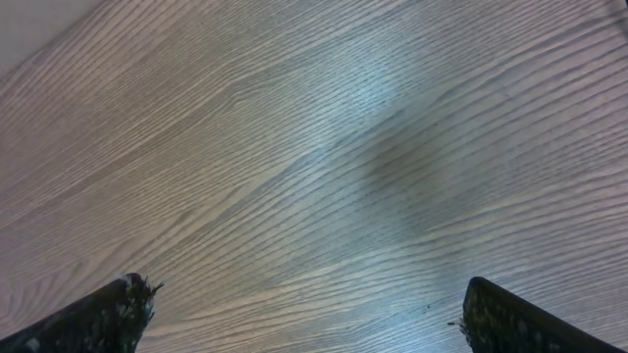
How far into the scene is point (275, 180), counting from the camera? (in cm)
34.4
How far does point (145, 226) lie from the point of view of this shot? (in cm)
38.9
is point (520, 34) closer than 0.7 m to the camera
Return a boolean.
true
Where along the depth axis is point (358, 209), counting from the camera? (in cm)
32.9
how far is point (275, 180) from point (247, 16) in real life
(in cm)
17.2
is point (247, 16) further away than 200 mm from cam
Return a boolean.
true
